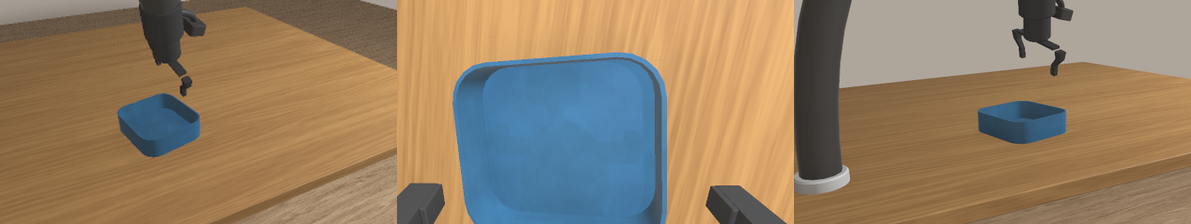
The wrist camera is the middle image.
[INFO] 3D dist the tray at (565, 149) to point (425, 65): 17 centimeters
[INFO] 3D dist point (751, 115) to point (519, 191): 22 centimeters
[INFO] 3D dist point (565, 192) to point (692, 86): 15 centimeters
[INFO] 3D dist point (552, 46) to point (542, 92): 4 centimeters
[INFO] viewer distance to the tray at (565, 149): 26 centimeters
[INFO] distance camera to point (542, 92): 25 centimeters
